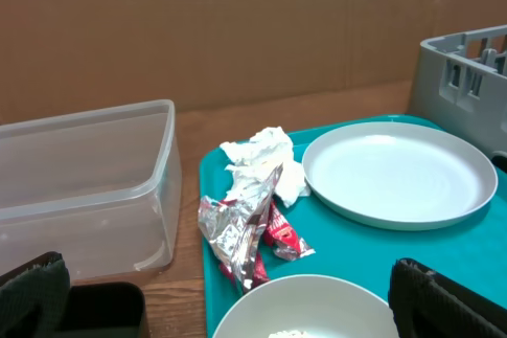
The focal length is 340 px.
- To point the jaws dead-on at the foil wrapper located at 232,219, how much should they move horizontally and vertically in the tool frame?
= right by 0.3 centimeters; down by 10.7 centimeters
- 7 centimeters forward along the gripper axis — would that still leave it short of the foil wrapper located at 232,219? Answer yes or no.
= yes
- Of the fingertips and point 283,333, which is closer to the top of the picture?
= the fingertips
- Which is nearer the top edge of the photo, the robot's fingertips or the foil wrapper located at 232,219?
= the foil wrapper located at 232,219
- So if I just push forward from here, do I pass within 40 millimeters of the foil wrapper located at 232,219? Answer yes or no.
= no
